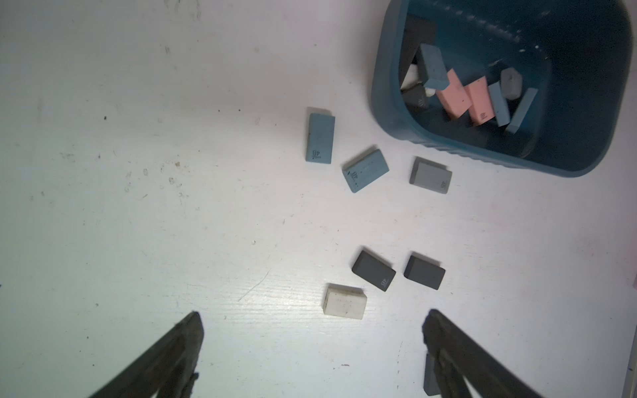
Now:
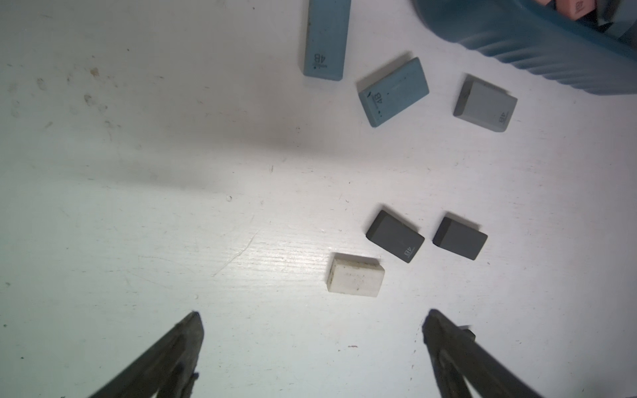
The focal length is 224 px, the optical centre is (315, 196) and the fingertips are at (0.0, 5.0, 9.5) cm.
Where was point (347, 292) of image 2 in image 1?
[338, 314]
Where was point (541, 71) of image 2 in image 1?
[464, 156]
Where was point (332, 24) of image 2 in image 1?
[323, 134]
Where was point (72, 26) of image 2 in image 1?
[169, 139]
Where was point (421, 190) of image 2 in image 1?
[391, 235]
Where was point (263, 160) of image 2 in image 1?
[278, 215]
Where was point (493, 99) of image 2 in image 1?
[434, 173]
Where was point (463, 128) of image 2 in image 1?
[418, 191]
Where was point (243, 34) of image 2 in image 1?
[269, 140]
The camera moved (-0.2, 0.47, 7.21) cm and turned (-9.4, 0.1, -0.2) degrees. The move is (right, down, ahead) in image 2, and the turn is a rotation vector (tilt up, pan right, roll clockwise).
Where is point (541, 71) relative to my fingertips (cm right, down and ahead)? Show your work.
Same point in image 1: (464, 156)
Lens distortion: small
Without the rotation = (464, 156) rotated by (9.4, -0.1, 0.2) degrees = (470, 117)
Parallax in x = 470 - 541 = -71 px
Pixels from centre = 470 - 315 = 155 px
Depth = (focal length * move right - pixels from centre * move ahead) / parallax = (224 * (-0.2) - 155 * 7.21) / (-71) = (-44.8 - 1117.55) / (-71) = -1162.35 / (-71) = 16.4 cm
Right of the camera ≈ 16.6 cm
Down from the camera ≈ -8.6 cm
From the fingertips = (right, down, depth) - fingertips = (16.6, -8.6, 16.4) - (0.0, 5.0, 9.5) = (16.6, -13.6, 6.9) cm
Between the fingers? no
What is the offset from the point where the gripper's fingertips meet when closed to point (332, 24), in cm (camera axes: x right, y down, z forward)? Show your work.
Same point in image 1: (323, 134)
Lens distortion: small
Without the rotation = (323, 134) rotated by (9.4, -0.1, 0.2) degrees = (323, 92)
Parallax in y = 92 - 24 = 68 px
Pixels from centre = 92 - 196 = -104 px
Depth = (focal length * move down - pixels from centre * move ahead) / parallax = (224 * 0.47 - (-104) * 7.21) / 68 = (105.28 - (-749.84)) / 68 = 855.12 / 68 = 12.6 cm
Right of the camera ≈ 1.0 cm
Down from the camera ≈ -9.1 cm
From the fingertips = (right, down, depth) - fingertips = (1.0, -9.1, 12.6) - (0.0, 5.0, 9.5) = (1.0, -14.1, 3.1) cm
Between the fingers? no
